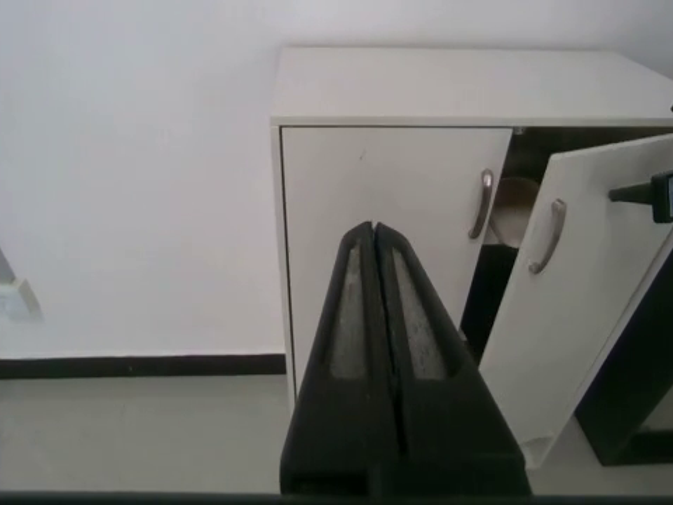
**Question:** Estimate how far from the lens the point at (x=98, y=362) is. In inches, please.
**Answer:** 40.6

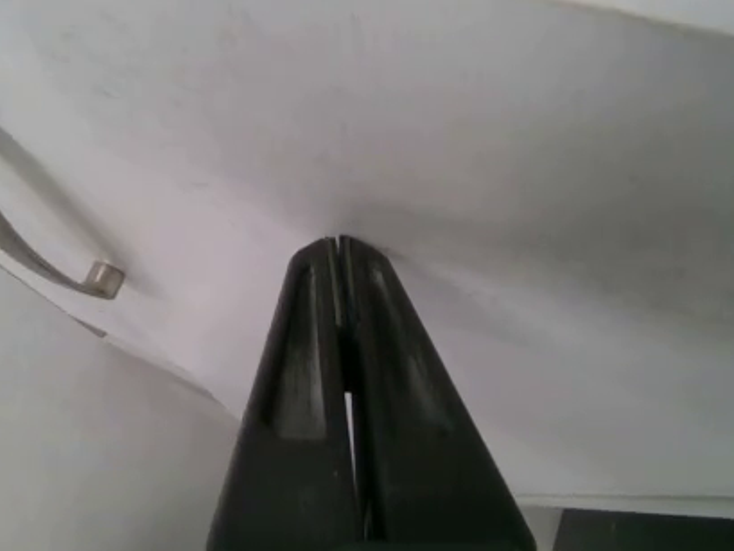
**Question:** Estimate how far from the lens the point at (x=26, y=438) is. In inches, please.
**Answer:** 34.7

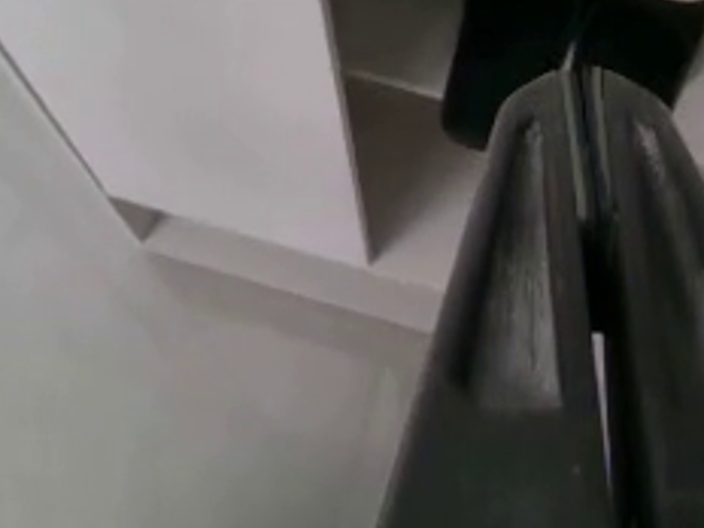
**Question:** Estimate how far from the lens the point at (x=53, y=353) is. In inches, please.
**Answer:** 47.9

